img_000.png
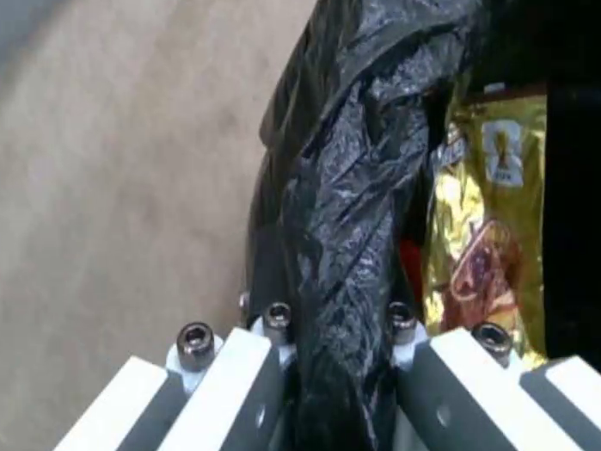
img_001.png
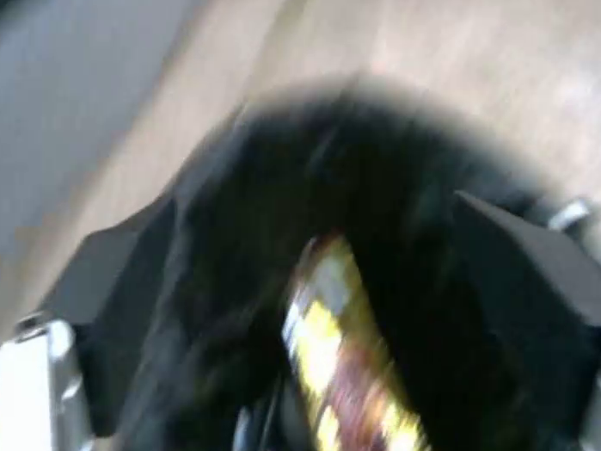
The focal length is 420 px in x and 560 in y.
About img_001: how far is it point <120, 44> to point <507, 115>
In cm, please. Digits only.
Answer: 59.1
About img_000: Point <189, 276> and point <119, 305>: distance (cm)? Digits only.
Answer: 7.1
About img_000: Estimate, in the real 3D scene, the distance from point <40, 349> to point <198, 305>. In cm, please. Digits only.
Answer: 14.4
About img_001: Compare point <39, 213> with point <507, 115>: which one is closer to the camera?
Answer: point <39, 213>
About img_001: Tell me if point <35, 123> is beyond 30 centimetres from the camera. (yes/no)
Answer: Yes
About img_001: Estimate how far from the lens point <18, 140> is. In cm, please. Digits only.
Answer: 38.7
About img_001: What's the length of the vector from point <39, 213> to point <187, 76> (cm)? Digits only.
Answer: 23.4
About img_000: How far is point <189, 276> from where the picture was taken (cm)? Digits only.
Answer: 43.2
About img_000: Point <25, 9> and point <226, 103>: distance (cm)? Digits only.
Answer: 23.7
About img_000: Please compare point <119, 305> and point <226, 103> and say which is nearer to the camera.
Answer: point <119, 305>
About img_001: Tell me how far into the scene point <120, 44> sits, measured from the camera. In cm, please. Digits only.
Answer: 48.7
